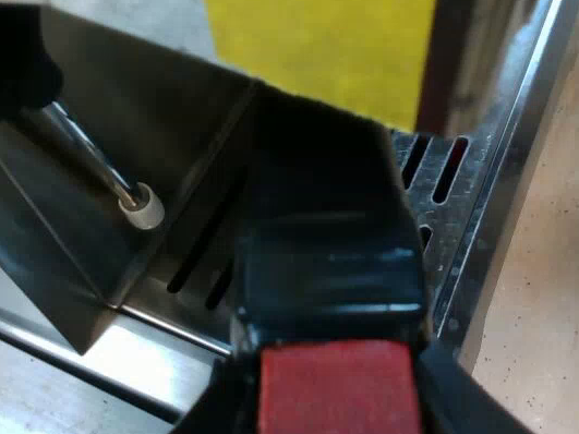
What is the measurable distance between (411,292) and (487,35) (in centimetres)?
4.0

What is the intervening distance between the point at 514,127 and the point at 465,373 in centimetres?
21.7

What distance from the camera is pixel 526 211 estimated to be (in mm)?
331

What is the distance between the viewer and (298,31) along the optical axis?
0.221ft

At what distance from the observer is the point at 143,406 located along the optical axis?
233 mm

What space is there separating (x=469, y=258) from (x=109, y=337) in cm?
14.0

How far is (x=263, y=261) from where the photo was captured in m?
0.094

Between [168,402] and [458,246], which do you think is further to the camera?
[458,246]

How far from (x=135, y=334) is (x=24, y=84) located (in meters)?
0.115

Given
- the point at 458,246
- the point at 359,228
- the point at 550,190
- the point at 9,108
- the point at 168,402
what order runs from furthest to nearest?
the point at 550,190 → the point at 458,246 → the point at 168,402 → the point at 9,108 → the point at 359,228

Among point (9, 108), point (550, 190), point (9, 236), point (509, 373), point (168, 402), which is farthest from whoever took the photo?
point (550, 190)

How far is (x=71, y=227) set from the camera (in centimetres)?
21.5

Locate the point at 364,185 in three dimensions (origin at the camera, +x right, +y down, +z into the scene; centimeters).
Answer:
(1.1, -0.5, 10.1)

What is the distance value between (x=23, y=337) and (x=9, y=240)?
7.0cm

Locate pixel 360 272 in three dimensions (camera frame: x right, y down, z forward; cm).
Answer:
(1.0, 0.8, 9.1)

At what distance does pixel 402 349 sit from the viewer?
0.089m

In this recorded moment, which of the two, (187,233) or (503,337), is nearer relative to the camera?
(187,233)

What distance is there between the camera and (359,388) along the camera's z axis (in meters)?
0.085

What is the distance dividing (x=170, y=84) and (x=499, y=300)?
0.177 meters

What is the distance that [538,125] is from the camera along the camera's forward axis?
295mm

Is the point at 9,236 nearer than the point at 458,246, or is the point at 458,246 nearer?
the point at 9,236

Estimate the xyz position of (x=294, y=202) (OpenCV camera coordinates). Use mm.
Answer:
(1, -2, 99)

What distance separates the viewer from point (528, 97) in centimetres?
30.0
